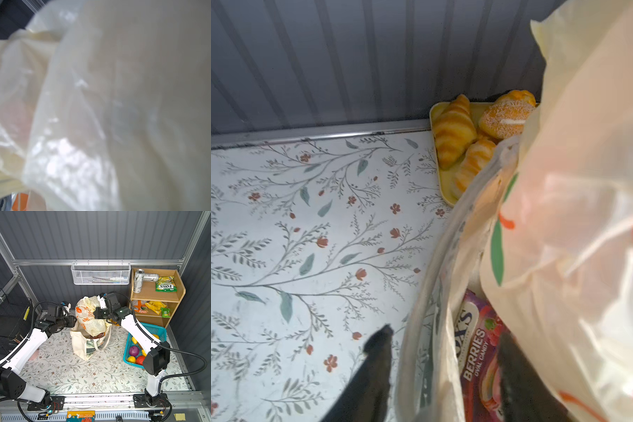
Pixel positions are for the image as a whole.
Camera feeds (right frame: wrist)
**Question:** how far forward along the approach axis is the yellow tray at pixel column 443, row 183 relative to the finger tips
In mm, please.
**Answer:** around 323 mm

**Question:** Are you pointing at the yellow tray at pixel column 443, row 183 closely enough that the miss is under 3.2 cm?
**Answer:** no

